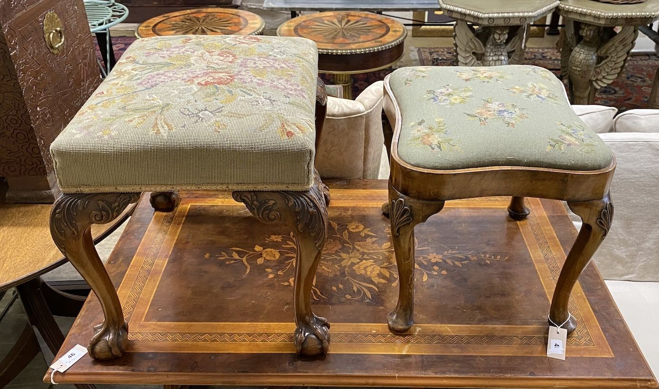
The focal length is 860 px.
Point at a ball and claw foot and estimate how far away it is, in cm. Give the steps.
Position in the image: (108, 342)
Endpoints: (89, 353), (127, 331)
Size in the image = √((127 − 89)² + (353 − 331)²) = 44 px
Real size ≈ 7.6 cm
Distance from the camera = focal length × real size / size in the image = 860 × 7.6 / 44 = 148.5 cm
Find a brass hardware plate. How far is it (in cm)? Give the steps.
Position in the image: (53, 32)
Endpoints: (51, 10), (56, 54)
Size in the image = √((56 − 51)² + (54 − 10)²) = 44 px
Real size ≈ 8.7 cm
Distance from the camera = focal length × real size / size in the image = 860 × 8.7 / 44 = 170.0 cm
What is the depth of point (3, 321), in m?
2.09
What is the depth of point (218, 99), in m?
1.39
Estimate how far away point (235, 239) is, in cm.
176.1
